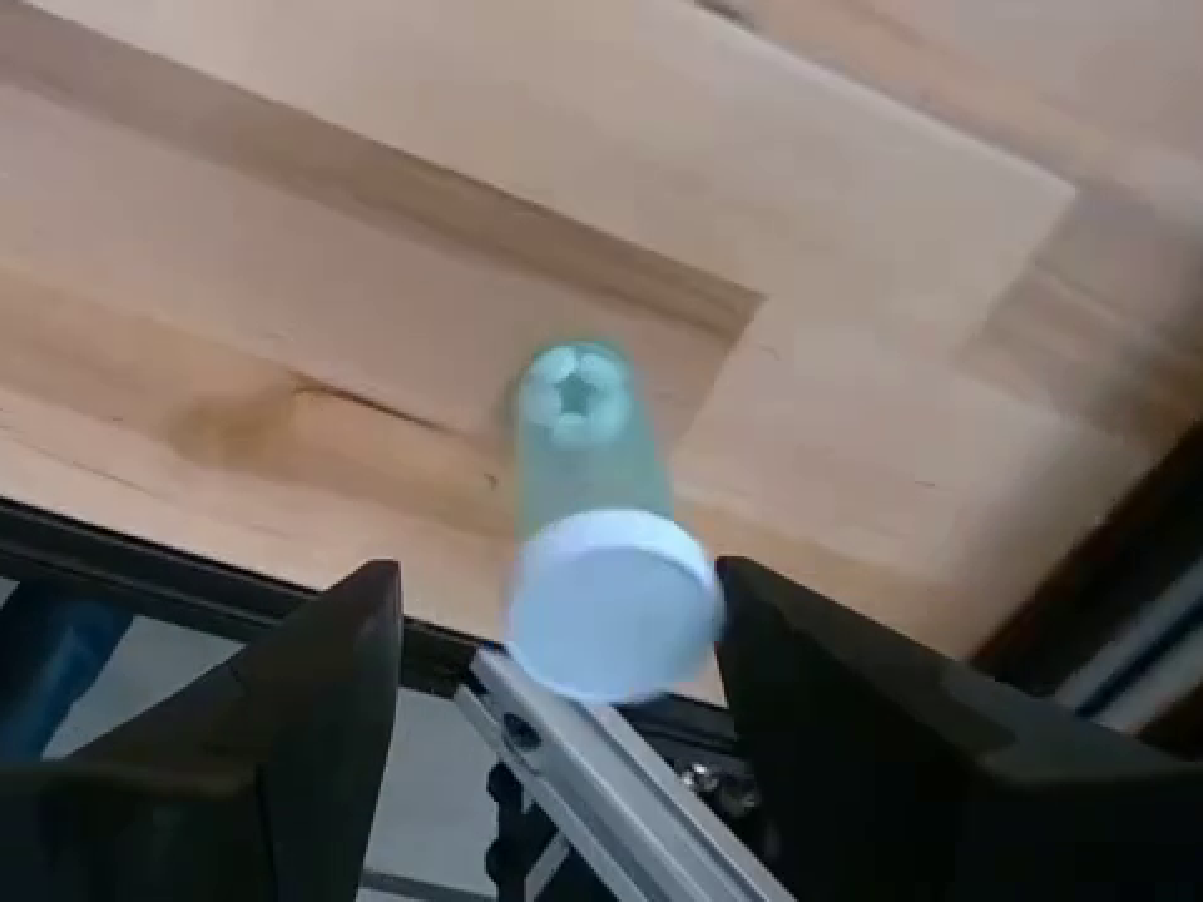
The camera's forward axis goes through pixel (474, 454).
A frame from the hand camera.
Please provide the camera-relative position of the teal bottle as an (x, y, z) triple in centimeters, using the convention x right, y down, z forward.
[1.4, -0.2, 12.7]

